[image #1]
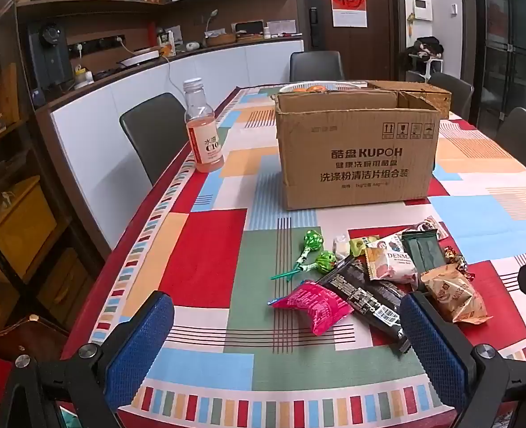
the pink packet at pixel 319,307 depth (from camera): 9.4 inches
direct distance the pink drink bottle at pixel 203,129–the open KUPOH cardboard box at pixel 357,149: 12.2 inches
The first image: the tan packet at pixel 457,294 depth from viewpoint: 8.4 inches
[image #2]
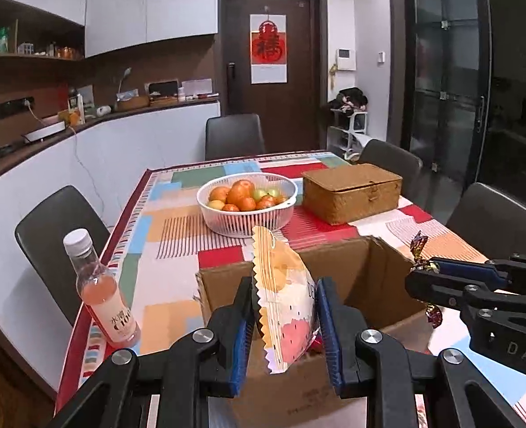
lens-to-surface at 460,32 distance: 41.5 inches
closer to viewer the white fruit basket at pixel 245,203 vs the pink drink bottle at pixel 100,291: the pink drink bottle
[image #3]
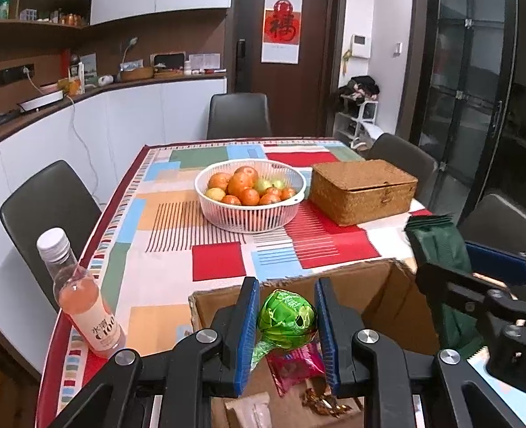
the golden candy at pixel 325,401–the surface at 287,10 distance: 101.5 inches
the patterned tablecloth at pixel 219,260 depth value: 19.8 inches
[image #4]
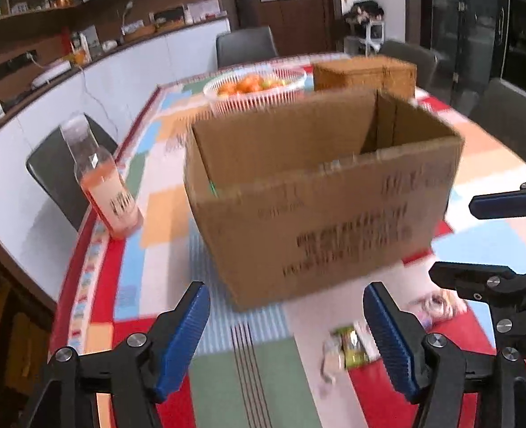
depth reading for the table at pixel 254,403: 8.0 inches
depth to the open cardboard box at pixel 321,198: 7.4 inches
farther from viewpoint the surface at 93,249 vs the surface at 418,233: the surface at 93,249
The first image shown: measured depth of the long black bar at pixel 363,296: 10.2 inches
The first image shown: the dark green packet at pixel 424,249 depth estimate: 11.3 inches
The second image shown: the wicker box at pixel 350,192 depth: 25.0 inches
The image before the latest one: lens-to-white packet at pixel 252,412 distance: 9.6 inches
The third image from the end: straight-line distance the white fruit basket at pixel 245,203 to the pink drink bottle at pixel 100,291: 15.3 inches
